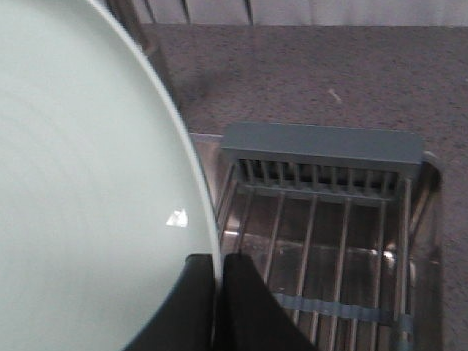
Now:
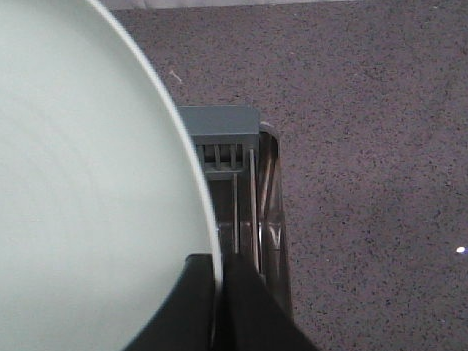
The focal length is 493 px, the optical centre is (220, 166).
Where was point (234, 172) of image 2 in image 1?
[383, 200]
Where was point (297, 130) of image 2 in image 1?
[467, 165]
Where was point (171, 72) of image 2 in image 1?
[330, 91]
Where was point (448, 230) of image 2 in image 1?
out of view
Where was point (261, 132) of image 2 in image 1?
[423, 162]
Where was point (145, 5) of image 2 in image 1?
[311, 21]
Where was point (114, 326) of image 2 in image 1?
out of view
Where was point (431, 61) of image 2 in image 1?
out of view
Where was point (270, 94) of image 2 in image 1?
[438, 122]
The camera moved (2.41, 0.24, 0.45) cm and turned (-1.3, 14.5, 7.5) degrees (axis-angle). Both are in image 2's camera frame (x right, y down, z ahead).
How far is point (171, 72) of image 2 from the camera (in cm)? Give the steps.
In image 1: (330, 91)
Lens distortion: small
Without the rotation = (330, 91) rotated by (1.3, -14.5, -7.5) degrees = (193, 76)
Shift in x = 193 − 171 = 22 px
Pixels from centre = 193 − 220 = -27 px
Depth = (focal length × move right − pixels from centre × move ahead) ÷ shift = (493 × 2.41 − (-27) × 0.45) ÷ 22 = (1188.13 − (-12.15)) ÷ 22 = 1200.28 ÷ 22 = 54.6 cm
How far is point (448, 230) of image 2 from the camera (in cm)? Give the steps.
In image 1: out of view, so can't triangulate
Estimated depth ≈ 41.4 cm
